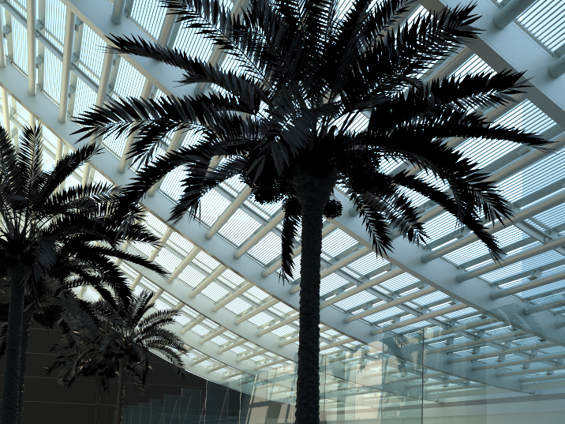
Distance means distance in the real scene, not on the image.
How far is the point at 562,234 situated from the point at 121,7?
29.5 feet

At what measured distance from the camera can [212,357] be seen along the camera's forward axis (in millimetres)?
31215

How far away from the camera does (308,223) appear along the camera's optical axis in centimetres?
811

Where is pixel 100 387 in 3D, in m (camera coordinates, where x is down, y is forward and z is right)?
(8.27, 32.47, -8.74)

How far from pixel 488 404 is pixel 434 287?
9.08 m

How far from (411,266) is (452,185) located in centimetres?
780

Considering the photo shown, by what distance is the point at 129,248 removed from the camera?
83.0 feet

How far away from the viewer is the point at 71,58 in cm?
1658

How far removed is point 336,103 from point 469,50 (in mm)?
1955

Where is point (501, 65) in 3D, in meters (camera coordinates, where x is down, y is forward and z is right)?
(-1.80, 9.15, 2.76)

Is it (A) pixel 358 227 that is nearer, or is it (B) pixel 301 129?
(B) pixel 301 129

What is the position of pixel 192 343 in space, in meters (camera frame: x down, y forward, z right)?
(5.88, 31.11, -4.10)

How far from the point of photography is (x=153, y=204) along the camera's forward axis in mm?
19731

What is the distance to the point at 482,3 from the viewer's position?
916 cm

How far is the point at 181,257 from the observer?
74.8ft

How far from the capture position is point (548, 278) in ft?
44.6

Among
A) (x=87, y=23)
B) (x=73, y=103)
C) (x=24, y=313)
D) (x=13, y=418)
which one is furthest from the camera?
(x=73, y=103)

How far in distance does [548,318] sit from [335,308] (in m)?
15.2

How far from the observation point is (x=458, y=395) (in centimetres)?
670

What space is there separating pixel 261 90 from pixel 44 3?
8.96 m

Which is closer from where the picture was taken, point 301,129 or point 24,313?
point 301,129

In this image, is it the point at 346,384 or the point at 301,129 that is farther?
the point at 346,384

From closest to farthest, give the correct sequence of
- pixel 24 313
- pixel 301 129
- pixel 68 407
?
1. pixel 301 129
2. pixel 24 313
3. pixel 68 407
